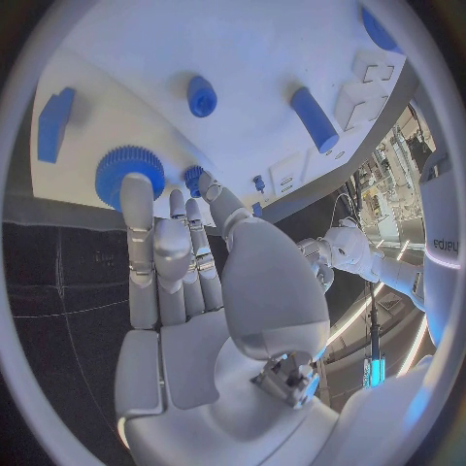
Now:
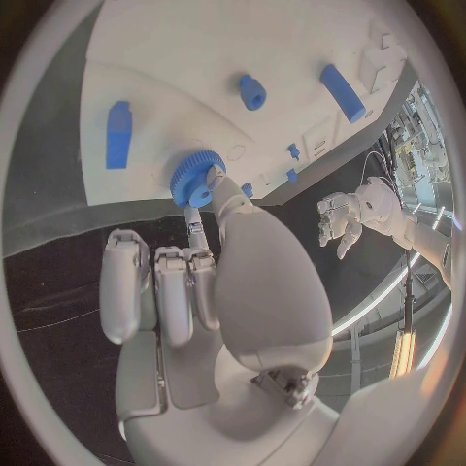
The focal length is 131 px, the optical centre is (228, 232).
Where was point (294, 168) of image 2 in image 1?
[260, 202]
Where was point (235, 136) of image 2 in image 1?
[188, 153]
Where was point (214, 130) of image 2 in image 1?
[162, 141]
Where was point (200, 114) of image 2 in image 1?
[145, 117]
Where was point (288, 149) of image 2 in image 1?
[254, 180]
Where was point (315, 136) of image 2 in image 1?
[282, 170]
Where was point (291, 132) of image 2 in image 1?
[256, 161]
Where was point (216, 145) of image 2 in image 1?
[165, 159]
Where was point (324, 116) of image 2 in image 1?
[294, 149]
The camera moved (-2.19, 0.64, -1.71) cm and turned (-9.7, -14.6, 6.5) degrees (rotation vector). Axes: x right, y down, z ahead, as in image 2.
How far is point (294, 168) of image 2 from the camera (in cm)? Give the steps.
Match in image 1: (260, 202)
Lens distortion: too large to triangulate
Depth by eye ≈ 26.7 cm
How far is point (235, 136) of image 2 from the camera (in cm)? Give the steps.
Match in image 1: (188, 153)
Lens distortion: too large to triangulate
Depth by eye ≈ 11.5 cm
